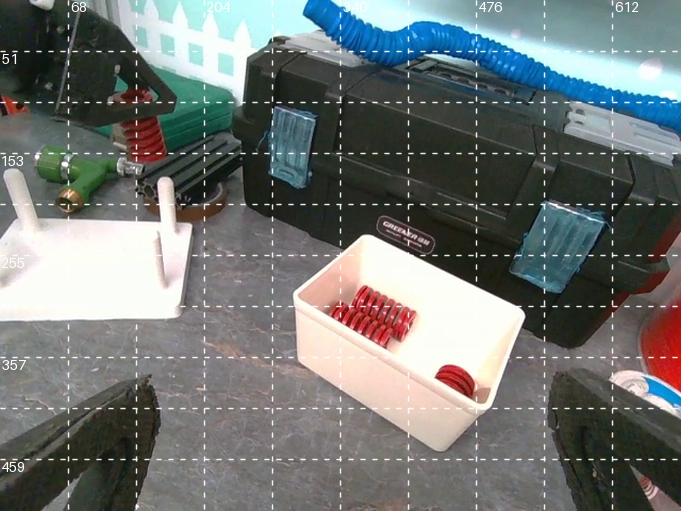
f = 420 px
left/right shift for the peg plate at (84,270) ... left 22 centimeters
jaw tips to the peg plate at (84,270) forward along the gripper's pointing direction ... 23 centimeters
